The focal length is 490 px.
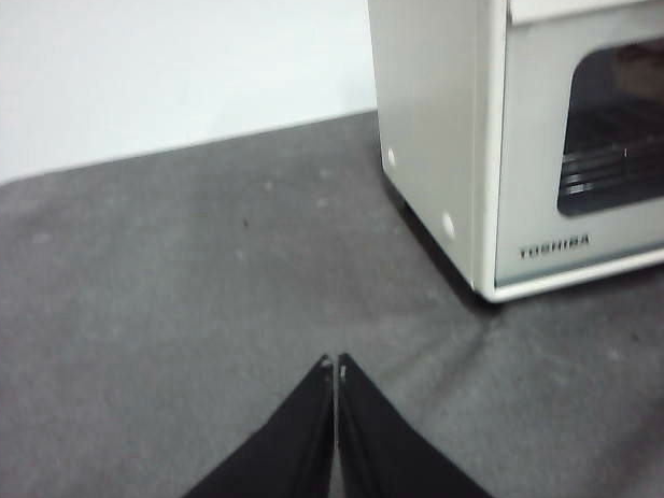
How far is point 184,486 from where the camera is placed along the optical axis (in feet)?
0.772

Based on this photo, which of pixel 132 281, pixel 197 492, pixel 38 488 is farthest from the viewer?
pixel 132 281

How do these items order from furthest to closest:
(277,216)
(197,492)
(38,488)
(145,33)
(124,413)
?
1. (145,33)
2. (277,216)
3. (124,413)
4. (38,488)
5. (197,492)

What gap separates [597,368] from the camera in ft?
0.852

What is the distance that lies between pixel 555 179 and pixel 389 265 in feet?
0.489

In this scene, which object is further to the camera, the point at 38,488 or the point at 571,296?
the point at 571,296

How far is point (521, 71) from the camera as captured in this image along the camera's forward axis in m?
0.214

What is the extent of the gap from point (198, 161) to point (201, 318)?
329 millimetres

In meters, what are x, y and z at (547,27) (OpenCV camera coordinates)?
(0.090, -0.093, 0.206)

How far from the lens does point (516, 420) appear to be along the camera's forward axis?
0.240 meters

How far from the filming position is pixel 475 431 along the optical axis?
0.781 feet

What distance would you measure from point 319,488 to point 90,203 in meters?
0.533

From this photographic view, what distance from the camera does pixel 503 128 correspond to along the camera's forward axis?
227mm

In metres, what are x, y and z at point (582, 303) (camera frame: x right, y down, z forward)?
(0.156, 0.034, 0.304)

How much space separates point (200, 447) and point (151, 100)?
517 mm

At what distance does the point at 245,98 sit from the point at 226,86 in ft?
0.094

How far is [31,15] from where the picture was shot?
0.572 metres

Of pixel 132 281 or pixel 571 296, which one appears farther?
pixel 132 281

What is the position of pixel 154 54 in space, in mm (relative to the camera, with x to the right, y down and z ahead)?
(-220, -242, 614)

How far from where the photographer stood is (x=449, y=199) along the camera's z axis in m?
0.288

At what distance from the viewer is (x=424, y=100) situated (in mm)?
295

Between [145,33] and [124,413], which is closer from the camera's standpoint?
[124,413]

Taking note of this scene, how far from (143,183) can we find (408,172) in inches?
14.08
